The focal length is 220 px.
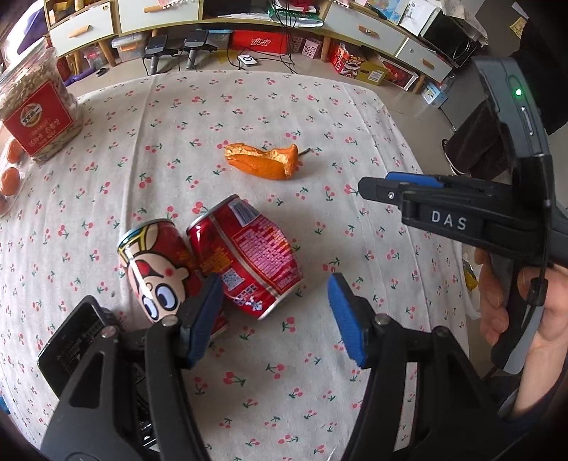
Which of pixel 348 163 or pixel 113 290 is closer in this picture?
pixel 113 290

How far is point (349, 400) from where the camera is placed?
14.6cm

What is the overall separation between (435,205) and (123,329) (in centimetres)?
22.4

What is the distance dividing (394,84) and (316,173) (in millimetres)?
1392

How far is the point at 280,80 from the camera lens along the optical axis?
10.57 inches

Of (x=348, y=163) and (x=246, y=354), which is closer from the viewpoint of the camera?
(x=246, y=354)

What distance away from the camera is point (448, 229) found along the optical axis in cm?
8.0

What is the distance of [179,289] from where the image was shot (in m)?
0.115

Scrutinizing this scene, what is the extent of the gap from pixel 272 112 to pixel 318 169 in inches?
3.64

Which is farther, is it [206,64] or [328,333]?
[206,64]

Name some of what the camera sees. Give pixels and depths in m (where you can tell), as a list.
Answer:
- orange peel (263, 161): 0.194 m
- black tray (82, 340)
- red label (36, 114)
- cherry-print tablecloth (249, 114): 0.233 m

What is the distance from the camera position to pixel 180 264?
124 mm

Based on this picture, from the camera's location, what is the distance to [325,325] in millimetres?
171

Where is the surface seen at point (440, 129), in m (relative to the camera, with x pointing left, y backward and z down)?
(-1.055, -1.008, -0.598)

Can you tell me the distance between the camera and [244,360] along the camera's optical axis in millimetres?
147

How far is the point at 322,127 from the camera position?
0.816 feet

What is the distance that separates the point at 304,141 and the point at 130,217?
0.196 m

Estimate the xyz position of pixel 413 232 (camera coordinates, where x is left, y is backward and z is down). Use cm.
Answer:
(-16.7, -22.6, 1.2)
